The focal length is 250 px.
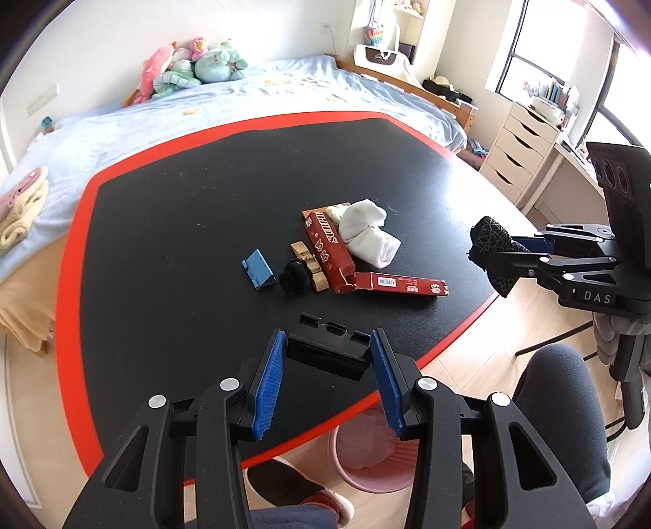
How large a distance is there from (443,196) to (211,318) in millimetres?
352

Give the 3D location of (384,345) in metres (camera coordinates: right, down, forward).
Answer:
(0.023, 0.029, 0.100)

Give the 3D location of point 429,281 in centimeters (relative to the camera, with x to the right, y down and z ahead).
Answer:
(9.5, 0.5, 22.4)

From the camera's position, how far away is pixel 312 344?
112 mm

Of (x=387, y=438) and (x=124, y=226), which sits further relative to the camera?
(x=387, y=438)

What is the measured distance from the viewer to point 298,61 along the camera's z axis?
3.725 ft

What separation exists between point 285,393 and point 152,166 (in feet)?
1.297

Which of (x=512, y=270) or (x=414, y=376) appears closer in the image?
(x=414, y=376)

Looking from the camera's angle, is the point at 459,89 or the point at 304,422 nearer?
the point at 304,422

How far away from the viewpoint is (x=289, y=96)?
748 millimetres

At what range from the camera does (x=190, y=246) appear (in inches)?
8.99

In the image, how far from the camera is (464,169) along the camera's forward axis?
427 millimetres

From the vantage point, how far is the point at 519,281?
3.099 feet

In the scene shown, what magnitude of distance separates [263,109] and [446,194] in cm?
61.6

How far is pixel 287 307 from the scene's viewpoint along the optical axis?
20.7 cm

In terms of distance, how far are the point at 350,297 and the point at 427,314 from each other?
0.248 feet

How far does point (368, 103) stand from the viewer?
0.826 metres
